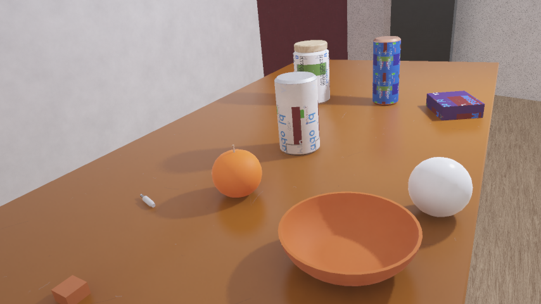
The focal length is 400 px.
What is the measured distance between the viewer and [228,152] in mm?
521

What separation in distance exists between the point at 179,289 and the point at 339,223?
0.18 metres

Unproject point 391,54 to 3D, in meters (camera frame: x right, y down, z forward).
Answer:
(0.238, -0.192, 0.780)

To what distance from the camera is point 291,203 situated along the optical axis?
50.6 centimetres

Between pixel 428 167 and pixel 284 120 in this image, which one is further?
pixel 284 120

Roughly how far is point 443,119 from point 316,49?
0.937 feet

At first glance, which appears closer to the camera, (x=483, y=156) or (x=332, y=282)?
(x=332, y=282)

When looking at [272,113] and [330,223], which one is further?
[272,113]

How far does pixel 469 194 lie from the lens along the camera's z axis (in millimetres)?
421

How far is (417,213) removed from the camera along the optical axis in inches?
18.18

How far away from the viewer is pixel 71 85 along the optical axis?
2.661 ft

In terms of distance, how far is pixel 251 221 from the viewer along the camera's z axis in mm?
477

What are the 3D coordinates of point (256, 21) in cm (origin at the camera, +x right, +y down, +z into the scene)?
(-4.9, -45.2, 138.0)

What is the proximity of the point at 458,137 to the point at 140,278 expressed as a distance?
1.724ft

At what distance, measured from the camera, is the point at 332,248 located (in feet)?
1.34

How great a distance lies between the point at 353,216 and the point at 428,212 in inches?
3.24

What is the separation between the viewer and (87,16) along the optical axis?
0.82 m
